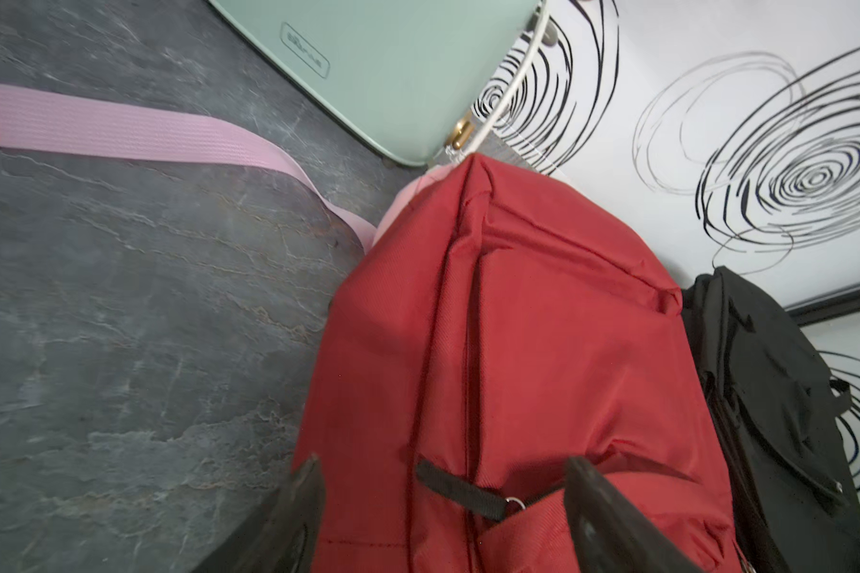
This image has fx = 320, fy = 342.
Which direction, left or right, would you tug the pink strap at (96, 126) to get it farther from the middle of the image?
A: right B: left
B: left
Pulling the pink strap at (96, 126) to centre it in the picture: is the trailing edge its left or right side?
A: right B: left
B: left
